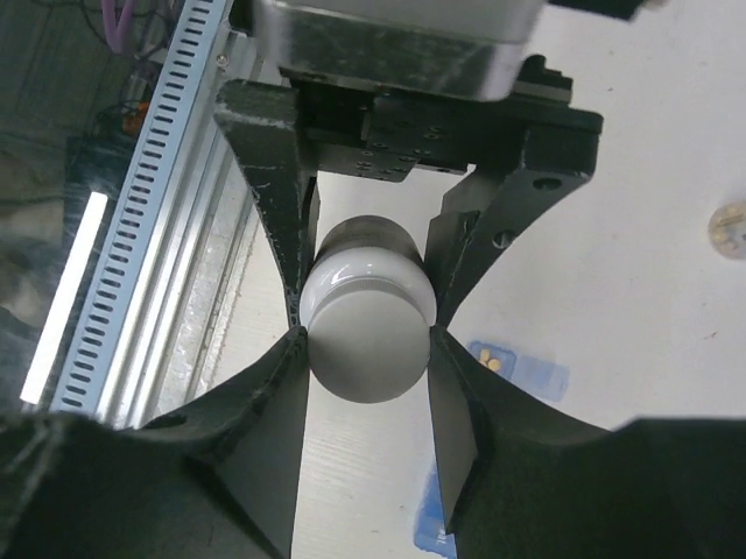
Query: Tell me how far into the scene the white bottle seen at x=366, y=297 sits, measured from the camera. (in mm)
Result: ~136mm
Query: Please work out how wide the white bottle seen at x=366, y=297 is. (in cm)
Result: ~4.9cm
